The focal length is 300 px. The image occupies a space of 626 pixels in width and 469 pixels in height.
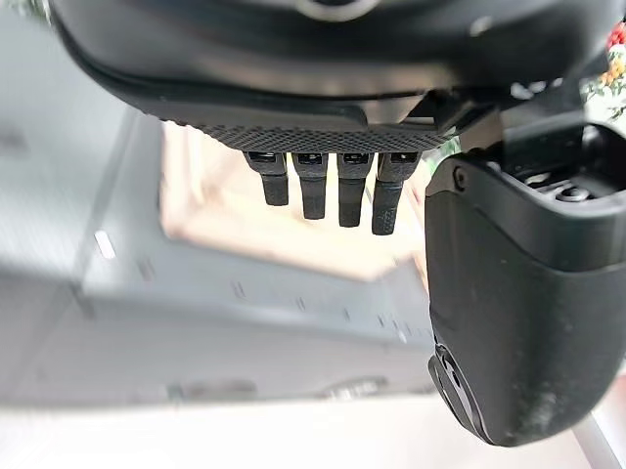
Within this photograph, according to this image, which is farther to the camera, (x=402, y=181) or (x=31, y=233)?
(x=31, y=233)

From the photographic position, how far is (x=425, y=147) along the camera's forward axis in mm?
78

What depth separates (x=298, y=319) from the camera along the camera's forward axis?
0.397m

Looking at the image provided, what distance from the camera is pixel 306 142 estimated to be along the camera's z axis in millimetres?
80

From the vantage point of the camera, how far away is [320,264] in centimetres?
44.3

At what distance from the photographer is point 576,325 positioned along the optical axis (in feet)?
0.204

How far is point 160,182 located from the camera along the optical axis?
1.001 ft

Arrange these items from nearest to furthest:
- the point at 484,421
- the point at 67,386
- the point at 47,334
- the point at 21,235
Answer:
the point at 484,421, the point at 21,235, the point at 47,334, the point at 67,386

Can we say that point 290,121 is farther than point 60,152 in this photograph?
No

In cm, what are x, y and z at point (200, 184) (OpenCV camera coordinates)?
(-12.8, -6.2, 29.7)

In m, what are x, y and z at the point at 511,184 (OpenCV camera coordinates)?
(0.037, -0.013, 0.061)

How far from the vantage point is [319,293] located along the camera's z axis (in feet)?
1.426

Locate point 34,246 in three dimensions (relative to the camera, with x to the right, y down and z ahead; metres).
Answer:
(-0.223, 0.000, 0.223)

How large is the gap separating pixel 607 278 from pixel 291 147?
0.252ft

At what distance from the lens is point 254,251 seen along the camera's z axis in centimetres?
37.1

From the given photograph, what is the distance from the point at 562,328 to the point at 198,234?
0.317 metres

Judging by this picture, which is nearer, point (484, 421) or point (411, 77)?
point (411, 77)

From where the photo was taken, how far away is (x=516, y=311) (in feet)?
0.225

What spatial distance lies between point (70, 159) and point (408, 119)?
12.22 inches

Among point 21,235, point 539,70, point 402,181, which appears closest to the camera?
point 539,70

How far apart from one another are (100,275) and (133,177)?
0.097 meters

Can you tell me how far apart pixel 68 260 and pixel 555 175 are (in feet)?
1.038
